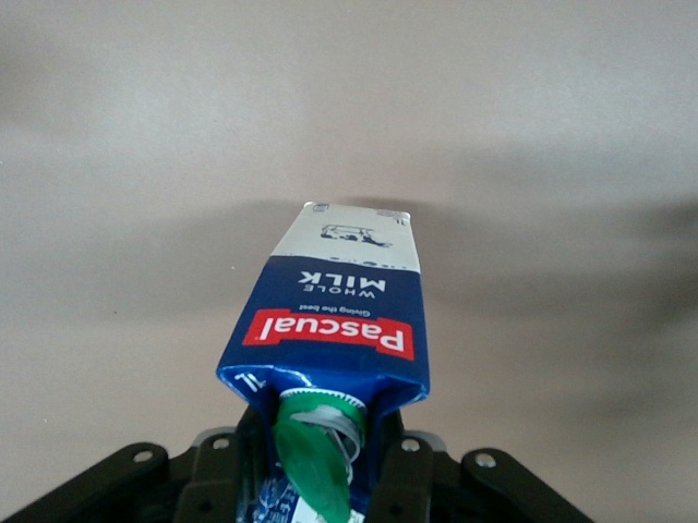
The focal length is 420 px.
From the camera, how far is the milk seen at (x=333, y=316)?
Approximately 14.6 cm
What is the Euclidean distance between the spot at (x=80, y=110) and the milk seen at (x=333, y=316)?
Approximately 34.3 cm
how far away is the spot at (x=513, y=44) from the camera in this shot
Approximately 34.7 cm
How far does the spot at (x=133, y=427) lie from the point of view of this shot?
Approximately 44.8 cm
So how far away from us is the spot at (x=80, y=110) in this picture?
Approximately 35.7 cm
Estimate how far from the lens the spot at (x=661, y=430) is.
Approximately 46.0 cm
